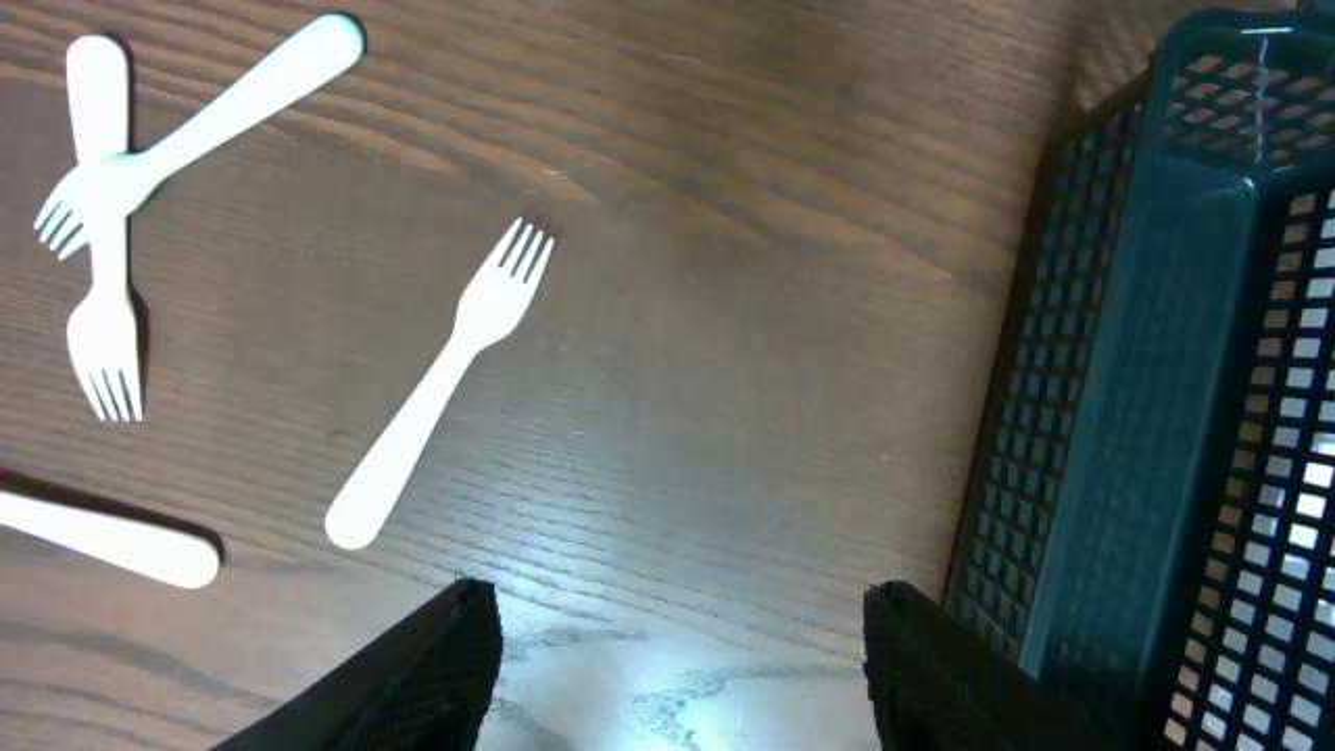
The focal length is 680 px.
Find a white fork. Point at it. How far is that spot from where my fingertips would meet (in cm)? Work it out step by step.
Where the fingertips would meet: at (665, 616), depth: about 9.5 cm
White fork: at (493, 303), depth: about 29.1 cm
Forward = object depth - fingertip depth = 29.1 - 9.5 = 19.6 cm
Right of the fingertips: about -7.6 cm
Down from the fingertips: about -6.5 cm
Total distance = sqrt(forward^2 + right^2 + down^2) = sqrt(19.6^2 + (-7.6)^2 + (-6.5)^2) = 22.0 cm
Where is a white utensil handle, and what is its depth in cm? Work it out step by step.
Location: (368, 497)
Opposite edges: (338, 545), (461, 347)
Span in pixels = sqrt((461 - 338)^2 + (545 - 347)^2) = 233 px
True span: about 10.3 cm
Depth = focal length * true span / span in pixels = 680 * 10.3 / 233 = 30.1 cm
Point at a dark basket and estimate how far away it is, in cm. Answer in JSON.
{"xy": [1142, 570], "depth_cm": 30.8}
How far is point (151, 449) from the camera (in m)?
0.291
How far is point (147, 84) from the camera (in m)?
0.282
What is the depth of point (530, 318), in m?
0.296
